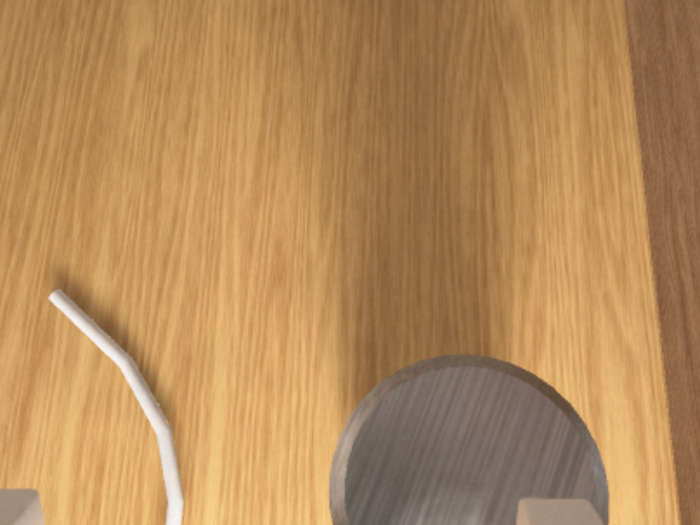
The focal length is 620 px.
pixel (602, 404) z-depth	26 cm
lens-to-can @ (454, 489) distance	14 cm
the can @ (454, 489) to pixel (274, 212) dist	19 cm
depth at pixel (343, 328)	28 cm
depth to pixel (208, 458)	26 cm
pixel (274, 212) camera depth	30 cm
